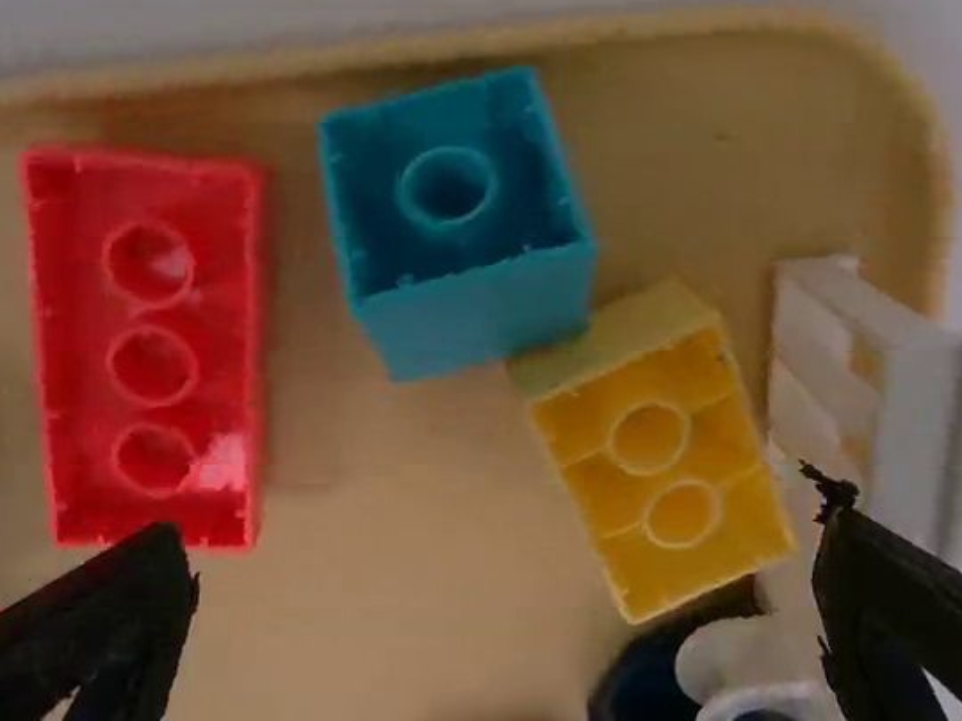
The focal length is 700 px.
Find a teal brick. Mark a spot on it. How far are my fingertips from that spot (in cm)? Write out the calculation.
Where the fingertips would meet: at (503, 552), depth ≈ 9.5 cm
Teal brick: at (451, 283), depth ≈ 9.2 cm
Ahead = object depth - fingertip depth = 9.2 - 9.5 = -0.3 cm
Right of the fingertips ≈ -0.7 cm
Down from the fingertips ≈ -3.7 cm
Distance = √(ahead² + right² + down²) = √((-0.3)² + (-0.7)² + (-3.7)²) = 3.8 cm
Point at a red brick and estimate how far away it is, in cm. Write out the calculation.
Position in the image: (198, 401)
Opposite edges: (36, 347), (261, 349)
Span in the image = √((261 - 36)² + (349 - 347)²) = 225 px
True span ≈ 3.3 cm
Depth = focal length · true span / span in the image = 700 · 3.3 / 225 = 10.3 cm
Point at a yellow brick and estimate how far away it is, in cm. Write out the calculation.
Position in the image: (672, 479)
Opposite edges: (600, 314), (725, 584)
Span in the image = √((725 - 600)² + (584 - 314)²) = 298 px
True span ≈ 5.1 cm
Depth = focal length · true span / span in the image = 700 · 5.1 / 298 = 12.0 cm
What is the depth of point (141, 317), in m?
0.11
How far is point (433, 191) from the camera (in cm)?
10.0
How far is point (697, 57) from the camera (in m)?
0.12
